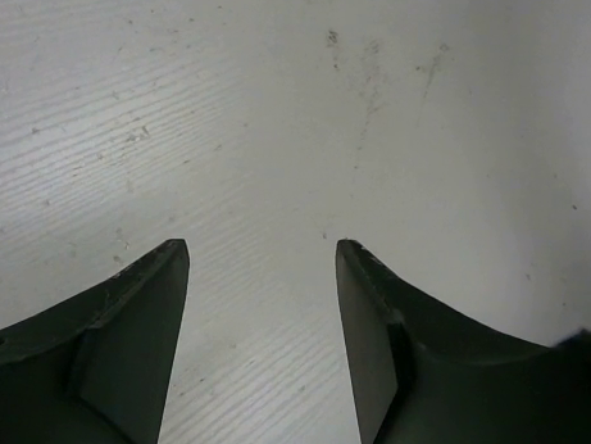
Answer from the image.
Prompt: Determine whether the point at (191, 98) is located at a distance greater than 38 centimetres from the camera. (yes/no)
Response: no

